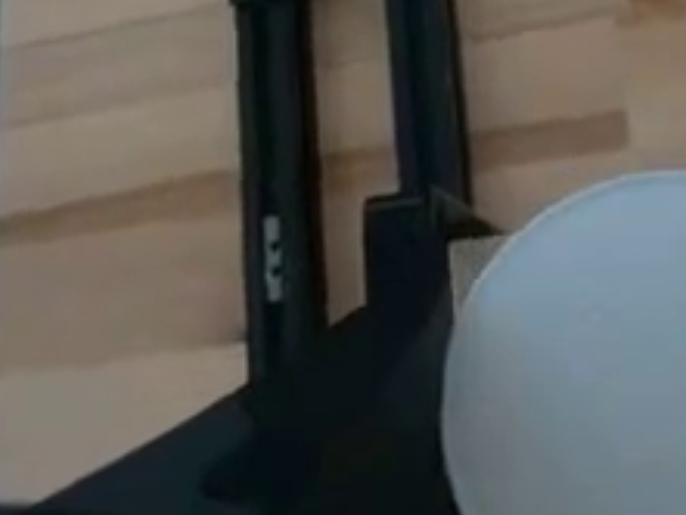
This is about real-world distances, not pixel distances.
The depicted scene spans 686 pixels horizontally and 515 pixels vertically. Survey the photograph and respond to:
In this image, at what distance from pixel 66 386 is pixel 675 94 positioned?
234 millimetres

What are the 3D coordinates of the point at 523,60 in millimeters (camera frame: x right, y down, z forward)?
(61, -67, 337)

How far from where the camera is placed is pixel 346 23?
0.36 metres

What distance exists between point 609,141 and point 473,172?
4.8 centimetres

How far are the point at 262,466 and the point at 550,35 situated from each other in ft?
0.95

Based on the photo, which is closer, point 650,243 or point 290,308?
point 650,243

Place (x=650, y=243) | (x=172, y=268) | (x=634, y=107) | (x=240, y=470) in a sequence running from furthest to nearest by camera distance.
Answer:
(x=172, y=268) → (x=634, y=107) → (x=650, y=243) → (x=240, y=470)

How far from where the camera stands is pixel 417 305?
0.317 ft

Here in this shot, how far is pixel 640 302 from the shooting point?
3.70 inches

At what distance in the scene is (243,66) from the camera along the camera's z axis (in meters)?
0.35

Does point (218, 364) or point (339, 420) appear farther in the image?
point (218, 364)

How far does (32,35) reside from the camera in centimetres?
41.8

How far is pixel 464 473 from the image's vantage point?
96mm

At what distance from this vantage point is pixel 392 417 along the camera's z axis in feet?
0.27

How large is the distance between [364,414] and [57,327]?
13.08 inches

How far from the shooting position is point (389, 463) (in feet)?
0.27

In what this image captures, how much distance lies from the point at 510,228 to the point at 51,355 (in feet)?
0.56

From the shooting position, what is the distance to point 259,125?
0.35 metres

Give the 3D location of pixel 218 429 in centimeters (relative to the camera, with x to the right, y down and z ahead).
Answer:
(-0.8, 1.2, 7.5)

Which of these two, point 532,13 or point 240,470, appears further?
point 532,13

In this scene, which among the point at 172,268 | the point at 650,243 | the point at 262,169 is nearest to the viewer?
the point at 650,243

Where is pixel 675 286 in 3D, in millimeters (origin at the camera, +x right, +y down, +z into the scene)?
(32, 3, 93)

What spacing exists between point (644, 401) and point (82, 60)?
1.138 feet
